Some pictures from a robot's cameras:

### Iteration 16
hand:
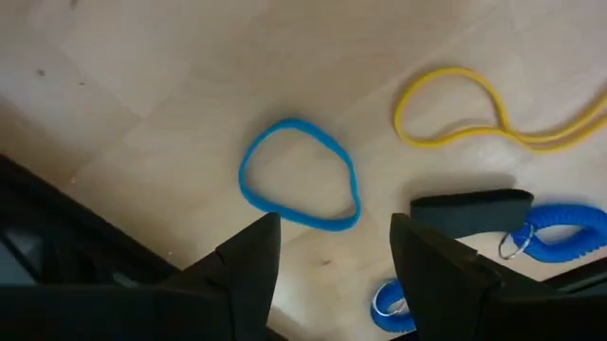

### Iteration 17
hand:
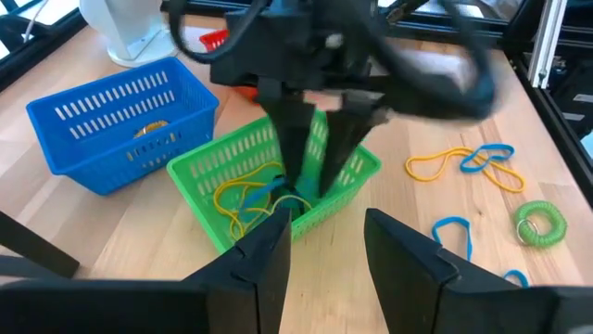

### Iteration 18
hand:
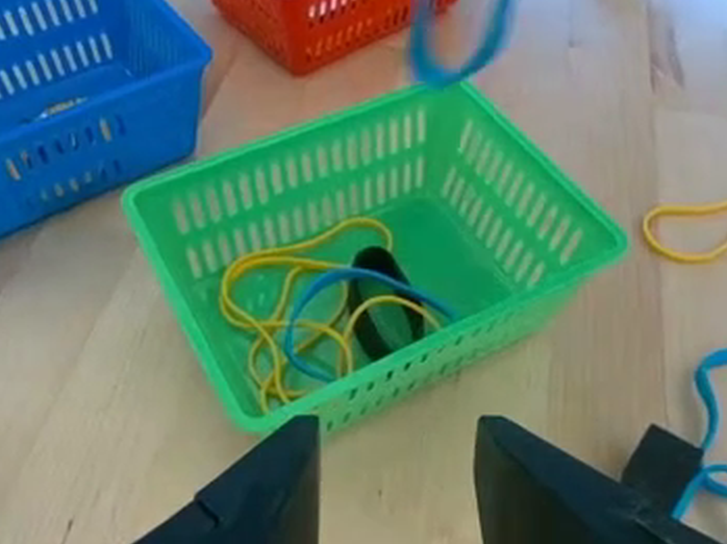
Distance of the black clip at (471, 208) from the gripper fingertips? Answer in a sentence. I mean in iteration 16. It measures 3.1 in.
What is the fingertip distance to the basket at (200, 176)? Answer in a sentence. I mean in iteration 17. It measures 7.7 in.
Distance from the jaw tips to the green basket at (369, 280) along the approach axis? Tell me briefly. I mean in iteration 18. Estimated 6.8 in.
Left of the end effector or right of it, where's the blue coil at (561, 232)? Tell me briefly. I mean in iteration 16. Right, as far as I can tell.
